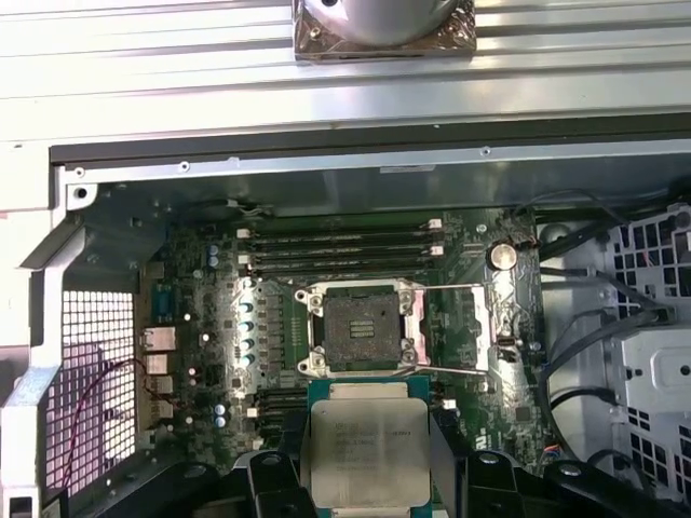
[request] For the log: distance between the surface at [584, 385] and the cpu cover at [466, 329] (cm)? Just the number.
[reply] 10.9
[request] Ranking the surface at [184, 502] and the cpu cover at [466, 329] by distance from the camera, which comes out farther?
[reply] cpu cover at [466, 329]
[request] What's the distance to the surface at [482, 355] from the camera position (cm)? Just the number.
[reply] 33.3
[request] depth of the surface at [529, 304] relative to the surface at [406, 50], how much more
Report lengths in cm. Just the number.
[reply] 13.6
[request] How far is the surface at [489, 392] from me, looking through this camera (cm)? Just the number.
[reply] 33.1
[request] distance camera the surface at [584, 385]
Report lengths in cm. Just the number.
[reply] 34.2
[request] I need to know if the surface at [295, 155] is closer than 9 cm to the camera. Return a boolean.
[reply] False
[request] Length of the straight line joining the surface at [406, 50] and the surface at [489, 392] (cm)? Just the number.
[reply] 25.3
